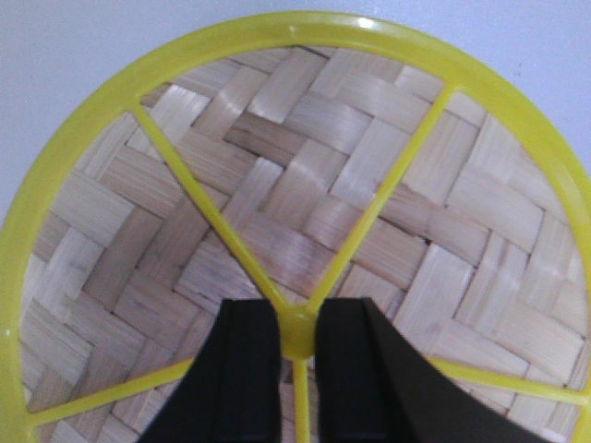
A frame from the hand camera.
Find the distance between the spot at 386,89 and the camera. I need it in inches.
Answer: About 6.0 in
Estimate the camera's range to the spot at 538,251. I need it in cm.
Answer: About 14.1 cm
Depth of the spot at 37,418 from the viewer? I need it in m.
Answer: About 0.137 m
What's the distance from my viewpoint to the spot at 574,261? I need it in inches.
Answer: About 5.6 in
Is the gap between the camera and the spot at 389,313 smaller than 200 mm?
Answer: Yes
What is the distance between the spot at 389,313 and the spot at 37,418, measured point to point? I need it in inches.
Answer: About 4.3 in
